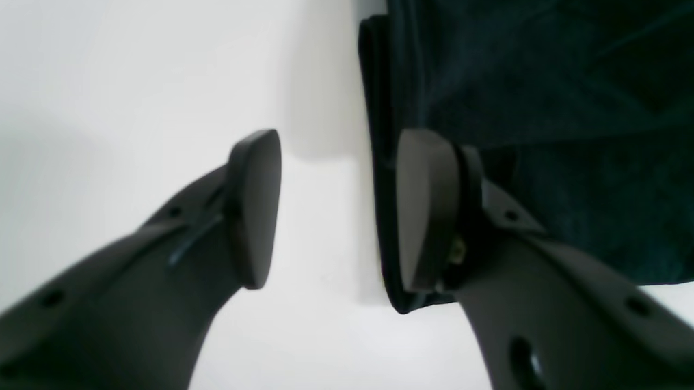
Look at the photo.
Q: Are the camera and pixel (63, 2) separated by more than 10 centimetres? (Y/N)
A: Y.
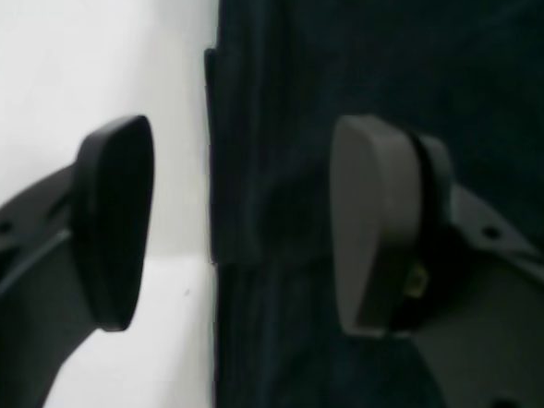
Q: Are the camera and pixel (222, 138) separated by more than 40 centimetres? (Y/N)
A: N.
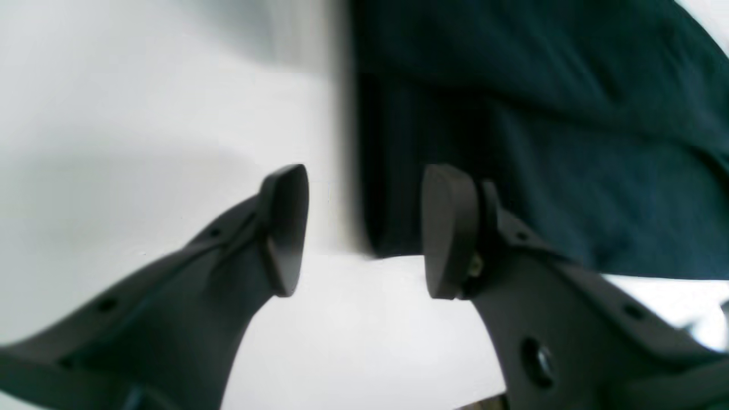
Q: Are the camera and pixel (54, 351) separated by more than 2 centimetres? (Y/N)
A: Y.
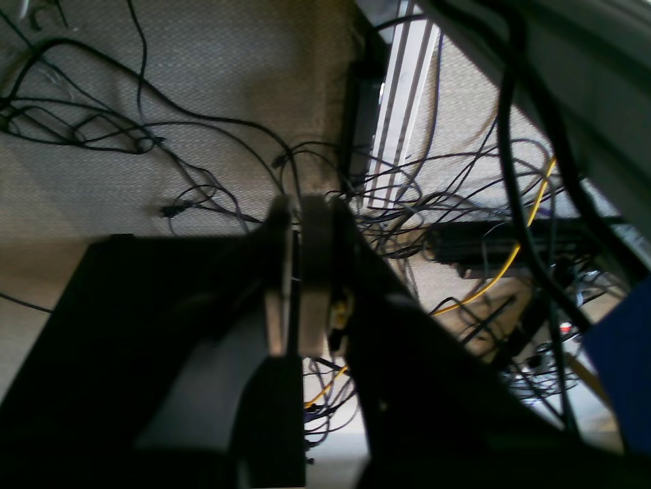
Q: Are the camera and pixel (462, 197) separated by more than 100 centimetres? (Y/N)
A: N.
